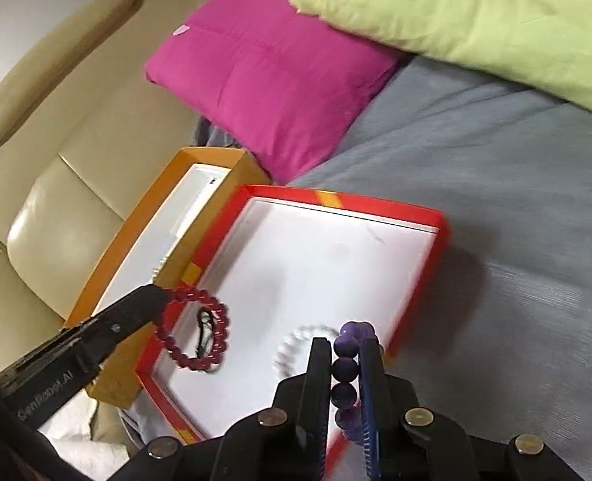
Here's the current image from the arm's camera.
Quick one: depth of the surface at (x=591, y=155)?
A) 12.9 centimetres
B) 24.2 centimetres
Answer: B
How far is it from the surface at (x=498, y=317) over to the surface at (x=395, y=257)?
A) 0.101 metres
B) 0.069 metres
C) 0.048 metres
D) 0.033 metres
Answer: A
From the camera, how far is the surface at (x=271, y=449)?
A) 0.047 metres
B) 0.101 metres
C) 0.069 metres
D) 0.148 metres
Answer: C
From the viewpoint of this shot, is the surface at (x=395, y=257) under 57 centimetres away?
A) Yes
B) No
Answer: A
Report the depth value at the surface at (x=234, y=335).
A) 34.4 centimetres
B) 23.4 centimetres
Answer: A
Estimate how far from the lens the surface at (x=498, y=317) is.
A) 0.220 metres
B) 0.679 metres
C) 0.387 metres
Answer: A
